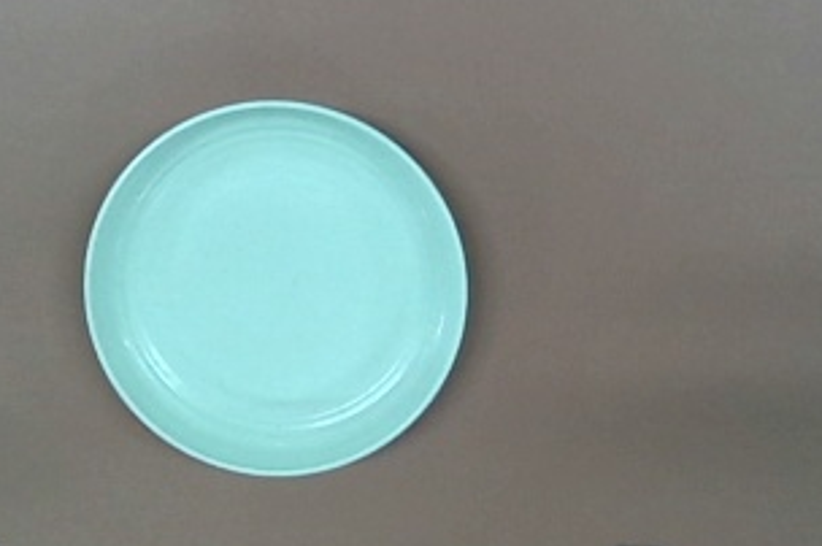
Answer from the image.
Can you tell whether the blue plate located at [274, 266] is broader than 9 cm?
Yes

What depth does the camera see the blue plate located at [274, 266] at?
558 mm

